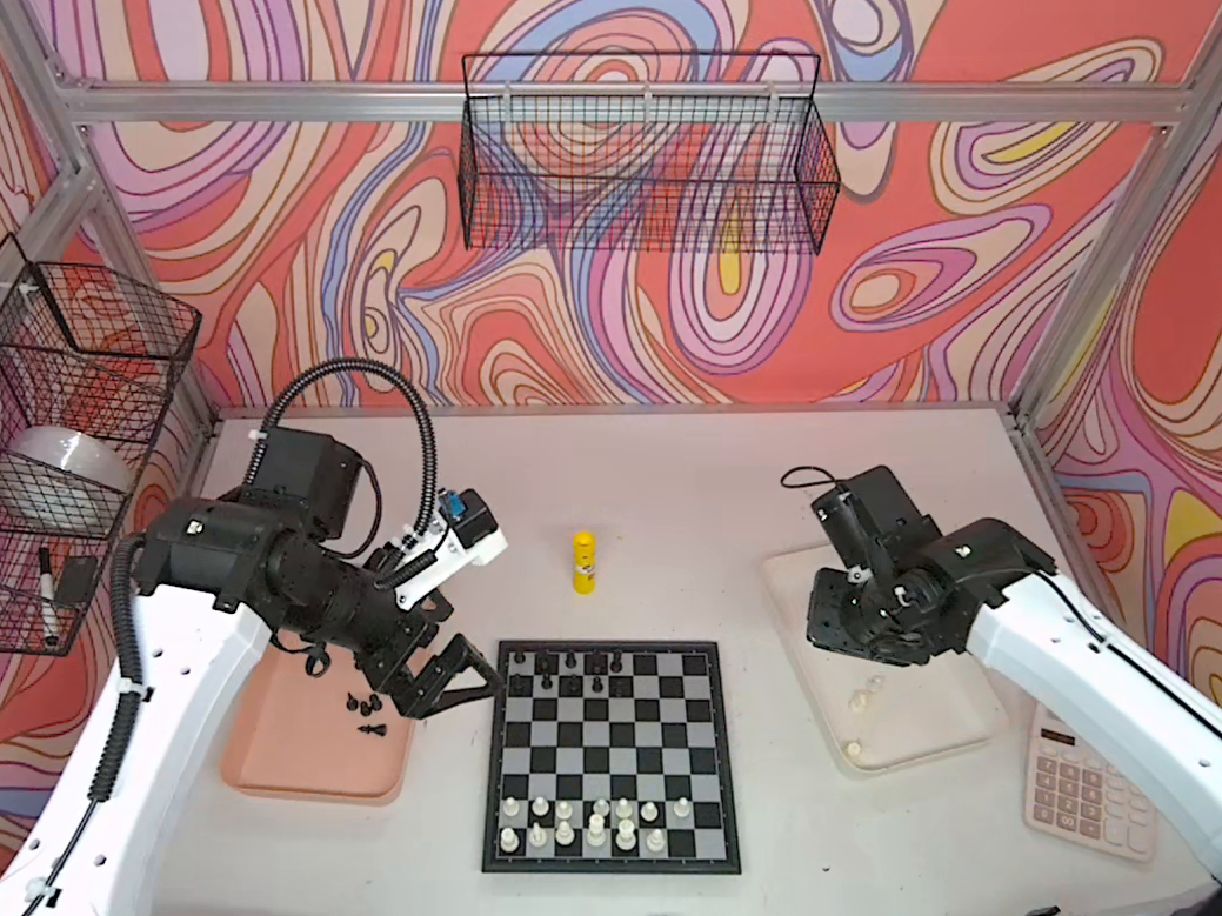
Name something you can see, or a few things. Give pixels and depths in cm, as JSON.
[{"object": "silver tape roll", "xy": [74, 453], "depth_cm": 74.9}]
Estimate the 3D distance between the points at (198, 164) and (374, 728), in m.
0.665
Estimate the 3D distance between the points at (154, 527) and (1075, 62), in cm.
100.7
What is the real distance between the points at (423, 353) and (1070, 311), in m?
0.876
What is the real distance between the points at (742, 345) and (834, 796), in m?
0.609
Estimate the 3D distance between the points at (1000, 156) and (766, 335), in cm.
34.9
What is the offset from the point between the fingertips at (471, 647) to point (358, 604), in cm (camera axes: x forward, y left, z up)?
-11.2, 6.3, 4.9
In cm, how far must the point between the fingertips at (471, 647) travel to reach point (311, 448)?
22.4
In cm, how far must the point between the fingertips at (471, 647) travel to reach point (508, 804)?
23.4
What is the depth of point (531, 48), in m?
0.901
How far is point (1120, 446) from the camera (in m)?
1.085
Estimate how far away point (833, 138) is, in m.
0.990
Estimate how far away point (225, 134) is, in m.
0.962
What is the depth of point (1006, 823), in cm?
87.2
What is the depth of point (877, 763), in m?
0.881
